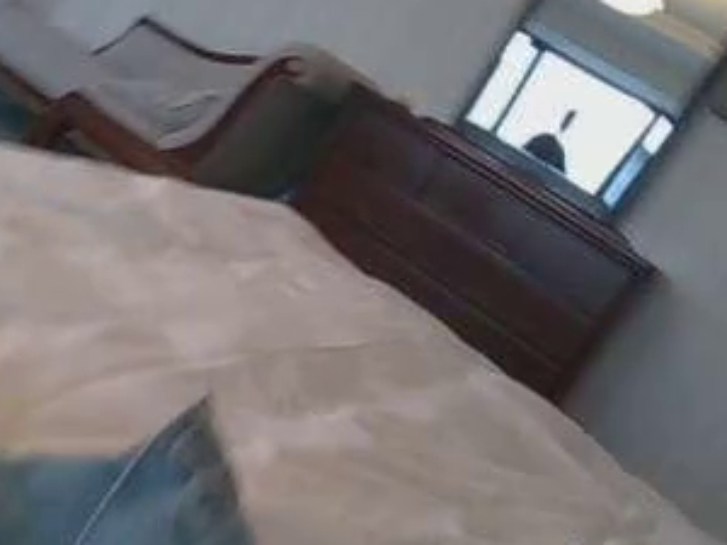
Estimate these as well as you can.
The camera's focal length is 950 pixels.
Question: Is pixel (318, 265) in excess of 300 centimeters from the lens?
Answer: No

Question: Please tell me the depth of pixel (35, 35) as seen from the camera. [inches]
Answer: Roughly 143.2 inches

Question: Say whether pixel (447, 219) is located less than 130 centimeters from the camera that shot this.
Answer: No

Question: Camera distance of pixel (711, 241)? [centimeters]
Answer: Roughly 332.7 centimeters

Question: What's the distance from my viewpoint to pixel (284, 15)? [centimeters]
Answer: Roughly 384.8 centimeters

